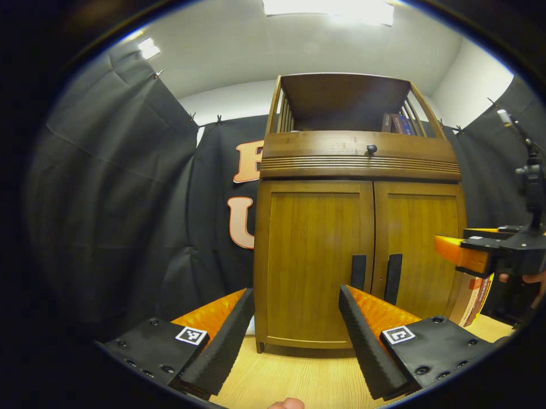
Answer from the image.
Point (199,183) is at a depth of 108 cm.
Between point (166,240) and point (226,224), the object deeper in the scene is point (226,224).
Point (212,235) and point (171,235) differ in depth, and the closer of them is point (171,235).
The direct distance between point (171,235) and point (212,235) works out to 26 cm.
Straight-line distance, point (249,217) to point (202,238): 34 cm.
Along the camera's viewing axis, point (249,217) is 96 cm out.
